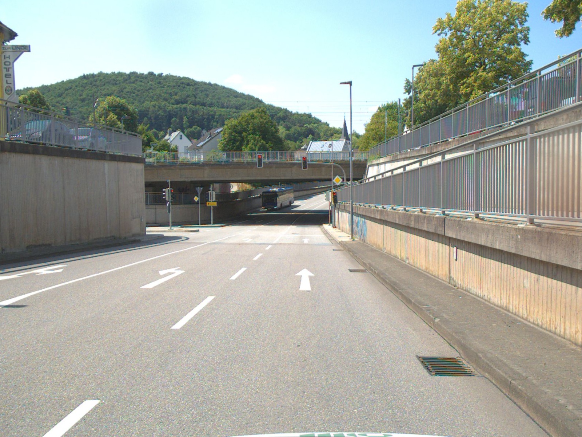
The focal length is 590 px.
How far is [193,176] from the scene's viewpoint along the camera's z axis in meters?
66.6

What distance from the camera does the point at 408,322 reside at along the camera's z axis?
8.32 m

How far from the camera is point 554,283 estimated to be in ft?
22.0

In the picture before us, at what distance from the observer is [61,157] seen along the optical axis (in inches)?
939

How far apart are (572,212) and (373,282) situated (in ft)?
23.3

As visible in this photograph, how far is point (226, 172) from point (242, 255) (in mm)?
46576

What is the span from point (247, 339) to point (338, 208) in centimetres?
4302

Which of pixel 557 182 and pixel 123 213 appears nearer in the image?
pixel 557 182

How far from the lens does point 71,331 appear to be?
7.64 m

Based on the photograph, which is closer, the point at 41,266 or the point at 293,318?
the point at 293,318

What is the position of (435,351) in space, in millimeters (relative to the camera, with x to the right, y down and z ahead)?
(1612, 1417, 6488)

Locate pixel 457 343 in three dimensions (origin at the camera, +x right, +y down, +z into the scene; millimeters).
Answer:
(1942, 1391, 6776)

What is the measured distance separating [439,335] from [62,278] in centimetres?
955

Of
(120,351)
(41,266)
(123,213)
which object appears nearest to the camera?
(120,351)

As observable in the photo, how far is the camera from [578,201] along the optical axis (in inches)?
247

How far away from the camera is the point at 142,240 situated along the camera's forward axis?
31.6 metres

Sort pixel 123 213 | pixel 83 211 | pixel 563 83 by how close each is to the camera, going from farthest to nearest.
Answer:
1. pixel 123 213
2. pixel 83 211
3. pixel 563 83

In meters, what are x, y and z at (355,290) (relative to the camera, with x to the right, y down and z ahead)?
(1.33, 1.39, 11.93)

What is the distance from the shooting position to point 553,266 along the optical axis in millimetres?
6763

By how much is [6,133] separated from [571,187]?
1837 cm

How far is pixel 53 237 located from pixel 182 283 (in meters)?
12.4

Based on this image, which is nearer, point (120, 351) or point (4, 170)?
point (120, 351)

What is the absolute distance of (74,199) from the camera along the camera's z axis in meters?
25.1
